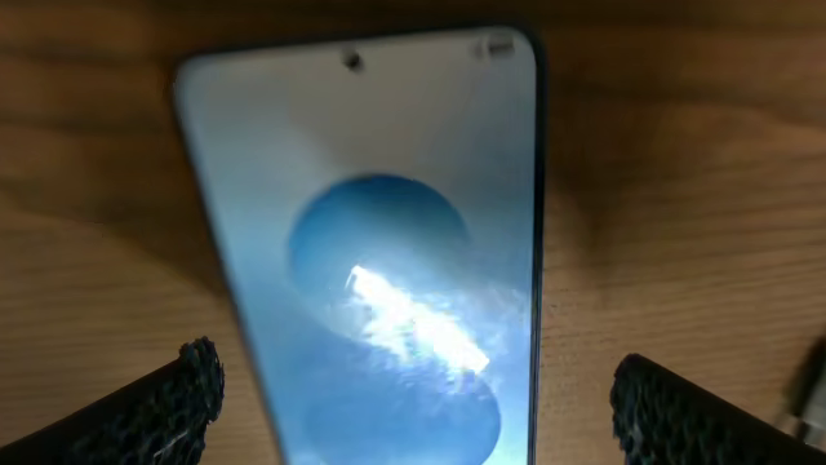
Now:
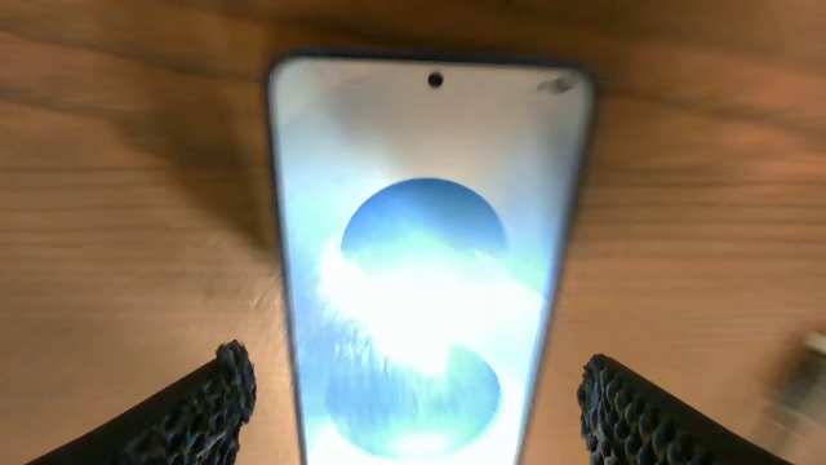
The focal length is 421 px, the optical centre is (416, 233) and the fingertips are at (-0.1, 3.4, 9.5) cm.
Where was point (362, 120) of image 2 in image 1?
[281, 118]
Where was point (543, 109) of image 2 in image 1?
[482, 78]
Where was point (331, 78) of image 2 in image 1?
[238, 74]
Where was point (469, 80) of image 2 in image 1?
[391, 56]
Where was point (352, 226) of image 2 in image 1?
[296, 236]
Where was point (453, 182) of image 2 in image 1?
[399, 178]
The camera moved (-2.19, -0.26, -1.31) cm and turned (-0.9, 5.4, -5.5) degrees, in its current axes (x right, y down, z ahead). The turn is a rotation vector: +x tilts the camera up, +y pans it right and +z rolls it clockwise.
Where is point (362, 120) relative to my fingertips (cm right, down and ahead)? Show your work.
Match in image 1: (281, 118)
Lens distortion: small
Corrected for the turn = (281, 118) rotated by (0.9, -5.4, 5.5) degrees = (248, 92)
Shift in x = 248 - 362 = -114 px
Pixels from centre = 248 - 416 = -168 px
Depth = (focal length · move right - pixels from centre · move ahead) / shift = (421 · (-2.19) - (-168) · (-1.31)) / (-114) = (-921.99 - 220.08) / (-114) = -1142.07 / (-114) = 10.0 cm
Right of the camera = (x - centre x) · depth / focal length = (362 - 416) · 10.0 / 421 = -1.3 cm
Down from the camera = (y - centre y) · depth / focal length = (120 - 233) · 10.0 / 421 = -2.7 cm
From the fingertips = (right, down, depth) - fingertips = (-1.3, -2.7, 10.0) - (-0.1, 3.4, 9.5) = (-1.2, -6.1, 0.5) cm
Would the fingertips close on that exact spot? no
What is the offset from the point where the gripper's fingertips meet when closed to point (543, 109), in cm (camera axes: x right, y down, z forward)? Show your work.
Match in image 1: (482, 78)
Lens distortion: small
Corrected for the turn = (482, 78) rotated by (0.9, -5.4, 5.5) degrees = (457, 77)
Shift in x = 457 - 543 = -86 px
Pixels from centre = 457 - 416 = 41 px
Depth = (focal length · move right - pixels from centre · move ahead) / shift = (421 · (-2.19) - 41 · (-1.31)) / (-86) = (-921.99 - (-53.71)) / (-86) = -868.28 / (-86) = 10.1 cm
Right of the camera = (x - centre x) · depth / focal length = (543 - 416) · 10.1 / 421 = 3.0 cm
Down from the camera = (y - centre y) · depth / focal length = (109 - 233) · 10.1 / 421 = -3.0 cm
From the fingertips = (right, down, depth) - fingertips = (3.0, -3.0, 10.1) - (-0.1, 3.4, 9.5) = (3.1, -6.4, 0.6) cm
Would the fingertips close on that exact spot? no
